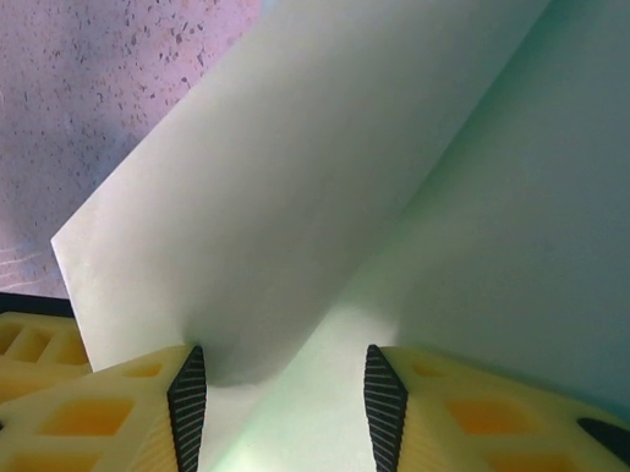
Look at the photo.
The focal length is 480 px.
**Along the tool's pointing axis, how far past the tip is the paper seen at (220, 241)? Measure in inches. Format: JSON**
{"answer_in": 0.4}

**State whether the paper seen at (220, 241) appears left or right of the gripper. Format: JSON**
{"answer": "left"}

